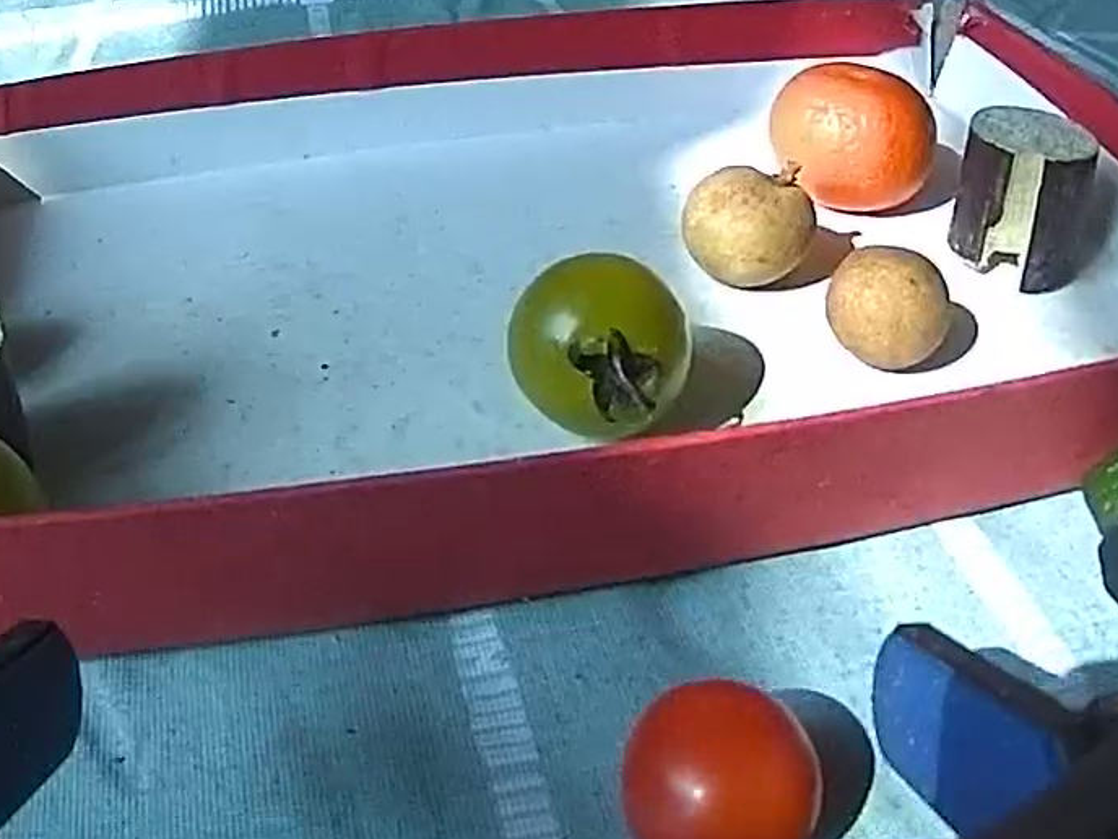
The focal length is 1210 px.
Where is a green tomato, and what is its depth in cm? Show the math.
Location: (597, 345)
Edge pixels: (533, 279), (664, 410)
Apparent size = √((664 - 533)² + (410 - 279)²) = 185 px
Actual size ≈ 3.4 cm
Depth = focal length × actual size / apparent size = 1210 × 3.4 / 185 = 22.2 cm
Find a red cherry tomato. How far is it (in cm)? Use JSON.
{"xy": [715, 765], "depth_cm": 14.4}
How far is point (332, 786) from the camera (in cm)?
16.7
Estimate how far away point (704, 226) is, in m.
0.270
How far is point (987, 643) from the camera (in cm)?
18.2
